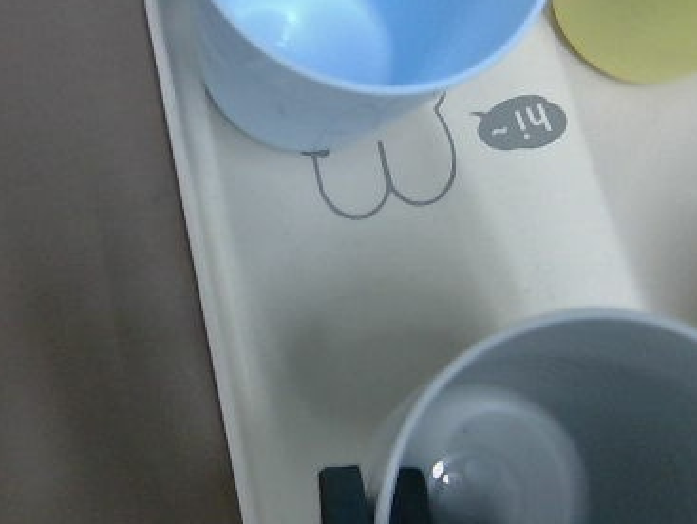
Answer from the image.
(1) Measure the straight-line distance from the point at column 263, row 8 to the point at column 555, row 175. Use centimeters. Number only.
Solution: 9.8
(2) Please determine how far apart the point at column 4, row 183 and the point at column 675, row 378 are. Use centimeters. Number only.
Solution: 16.6
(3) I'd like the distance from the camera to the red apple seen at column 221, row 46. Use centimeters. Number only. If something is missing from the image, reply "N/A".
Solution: N/A
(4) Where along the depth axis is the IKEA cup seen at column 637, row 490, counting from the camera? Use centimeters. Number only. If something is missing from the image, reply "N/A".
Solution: 20.1
